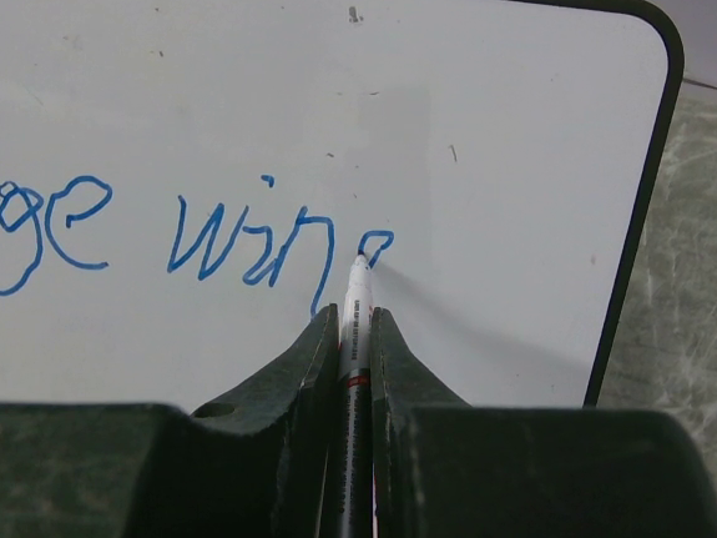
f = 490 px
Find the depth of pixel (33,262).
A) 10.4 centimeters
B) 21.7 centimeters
B)

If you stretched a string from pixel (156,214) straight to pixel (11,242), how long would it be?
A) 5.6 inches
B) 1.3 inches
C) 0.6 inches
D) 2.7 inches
D)

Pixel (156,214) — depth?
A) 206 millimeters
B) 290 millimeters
A)

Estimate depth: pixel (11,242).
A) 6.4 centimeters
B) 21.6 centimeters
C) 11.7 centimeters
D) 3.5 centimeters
B)

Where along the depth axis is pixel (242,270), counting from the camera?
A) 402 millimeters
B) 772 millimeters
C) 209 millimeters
C)

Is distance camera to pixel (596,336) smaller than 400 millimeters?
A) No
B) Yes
B)

